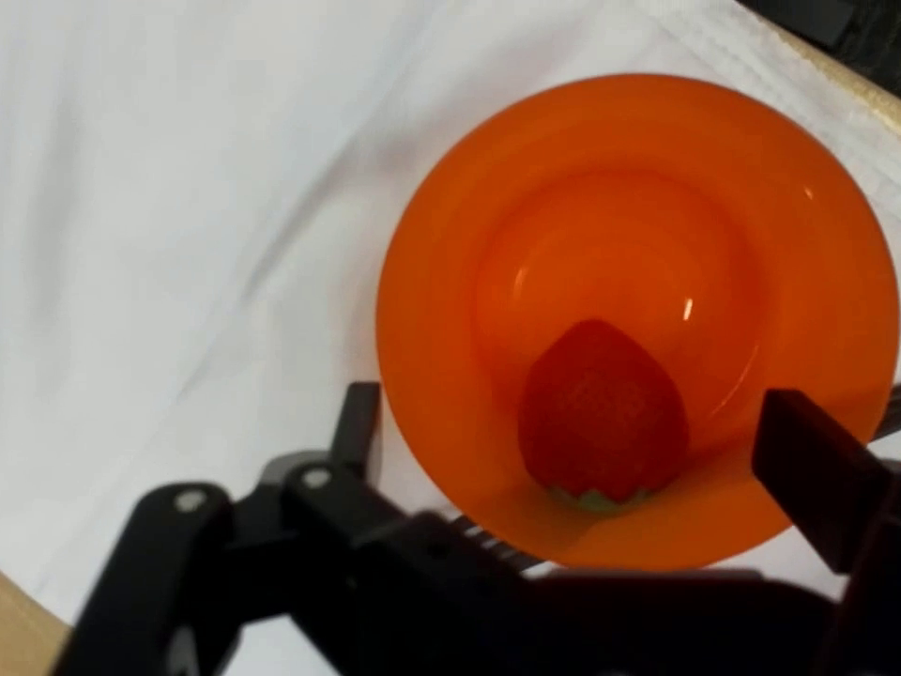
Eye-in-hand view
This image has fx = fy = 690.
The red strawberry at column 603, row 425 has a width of 5cm.
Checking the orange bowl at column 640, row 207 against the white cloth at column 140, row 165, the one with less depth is the orange bowl.
